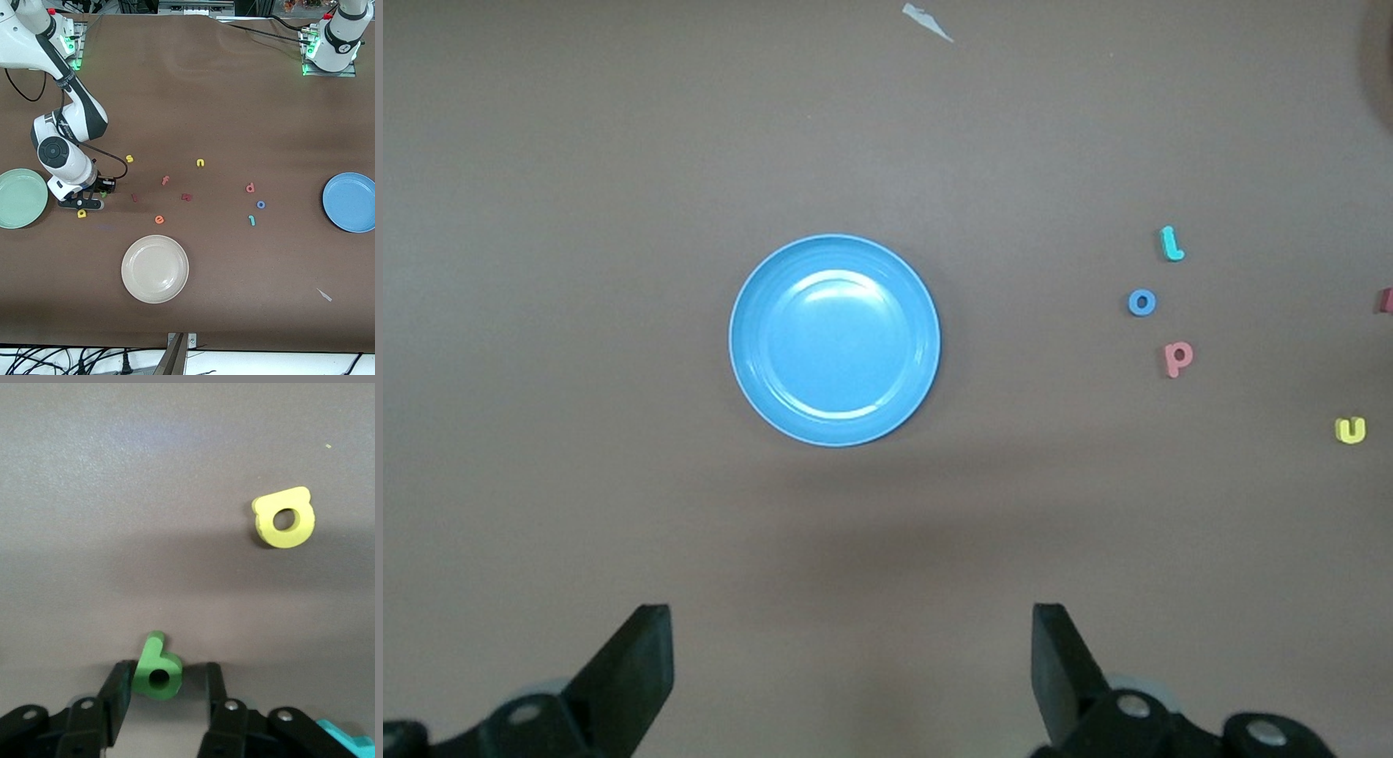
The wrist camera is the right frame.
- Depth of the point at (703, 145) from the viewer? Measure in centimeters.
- ~57.4 centimeters
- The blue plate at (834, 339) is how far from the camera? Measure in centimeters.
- ~58.6 centimeters
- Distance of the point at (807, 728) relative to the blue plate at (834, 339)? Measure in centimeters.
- ~40.8 centimeters
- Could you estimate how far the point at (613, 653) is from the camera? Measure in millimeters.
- ~125 millimeters
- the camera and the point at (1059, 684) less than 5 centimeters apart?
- no
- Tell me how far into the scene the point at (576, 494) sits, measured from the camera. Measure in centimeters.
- ~61.9 centimeters
